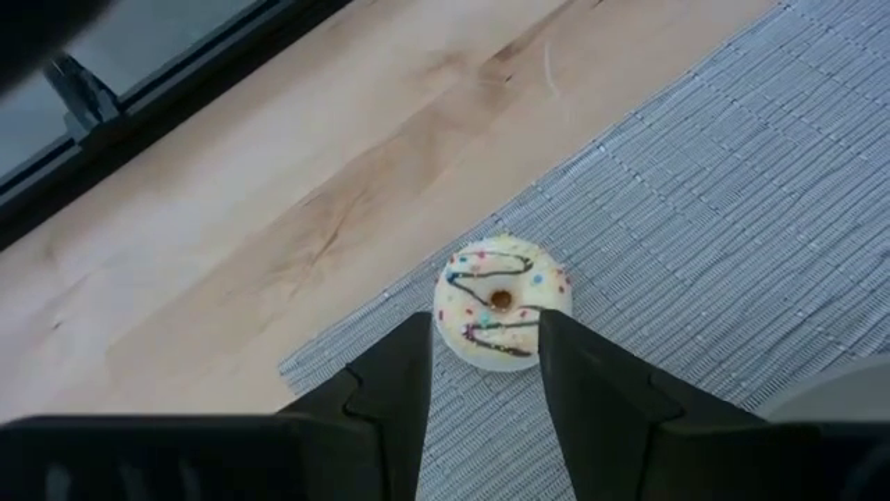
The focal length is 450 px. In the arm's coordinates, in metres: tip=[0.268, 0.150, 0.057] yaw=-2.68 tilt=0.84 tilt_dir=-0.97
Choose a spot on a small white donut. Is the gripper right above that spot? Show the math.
Small white donut: at (502, 301)
Going straight down, the gripper lands at: (499, 378)
Gap right in the image ≈ 0.002 m
Gap up in the image ≈ 0.024 m
Image right, in the arm's axes = (cos(yaw), sin(yaw)) = (cos(-2.68), sin(-2.68)) = (-0.895, -0.445)
Image up, in the arm's axes = (-sin(yaw), cos(yaw)) = (0.445, -0.895)
Move = gap right * image right + gap up * image up = 0.002 * (-0.895, -0.445) + 0.024 * (0.445, -0.895) = (0.009, -0.022) m
Target = tip + move = (0.268, 0.150) + (0.009, -0.022) = (0.277, 0.128) m
Length of the move = sqrt(0.009^2 + (-0.022)^2) = 0.024 m
Lined up (within 0.02 m)? 0.024 >= 0.02, so no
